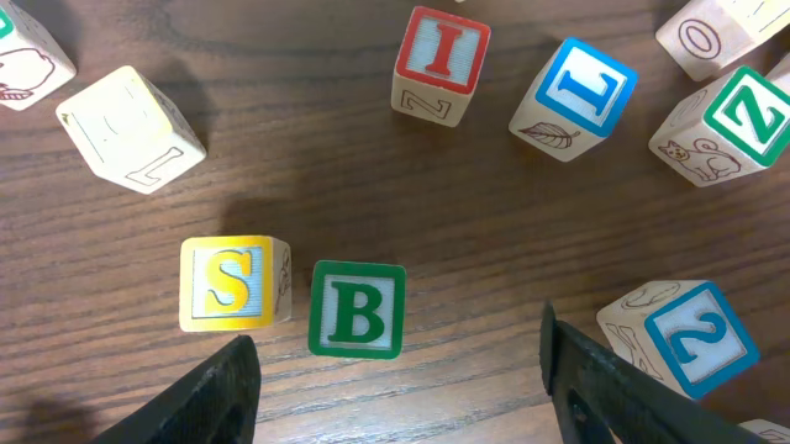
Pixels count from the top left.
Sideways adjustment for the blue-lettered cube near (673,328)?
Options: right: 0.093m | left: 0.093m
right: 0.093m
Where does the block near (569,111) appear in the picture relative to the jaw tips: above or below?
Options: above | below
above
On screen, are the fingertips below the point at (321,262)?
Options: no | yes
yes
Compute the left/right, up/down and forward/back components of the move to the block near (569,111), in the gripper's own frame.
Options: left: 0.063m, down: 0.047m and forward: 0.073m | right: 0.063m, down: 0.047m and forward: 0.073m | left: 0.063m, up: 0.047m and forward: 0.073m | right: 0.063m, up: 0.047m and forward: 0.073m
right: 0.063m, up: 0.047m and forward: 0.073m
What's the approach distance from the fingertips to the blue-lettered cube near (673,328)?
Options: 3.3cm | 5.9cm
3.3cm
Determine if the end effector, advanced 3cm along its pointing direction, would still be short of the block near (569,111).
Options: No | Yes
Yes
